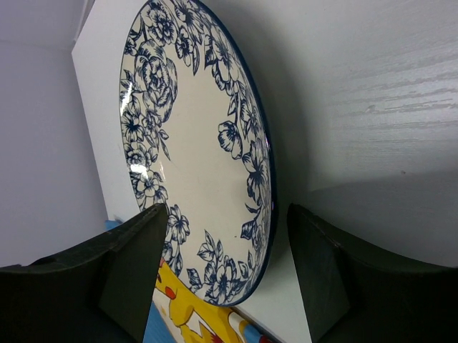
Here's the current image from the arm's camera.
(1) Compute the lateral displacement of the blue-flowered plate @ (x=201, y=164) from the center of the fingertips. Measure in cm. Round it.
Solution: left: 2
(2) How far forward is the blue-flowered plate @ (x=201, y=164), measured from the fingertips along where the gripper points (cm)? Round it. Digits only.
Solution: 6
